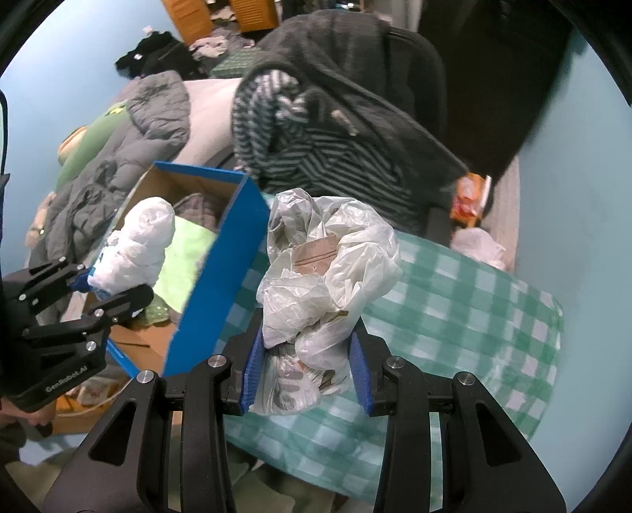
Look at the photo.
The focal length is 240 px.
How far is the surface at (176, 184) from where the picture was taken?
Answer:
From the viewpoint of this photo, the surface at (176, 184) is 0.411 m away.
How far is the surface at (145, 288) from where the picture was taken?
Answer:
From the viewpoint of this photo, the surface at (145, 288) is 0.149 m away.
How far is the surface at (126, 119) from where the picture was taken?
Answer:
From the viewpoint of this photo, the surface at (126, 119) is 0.929 m away.
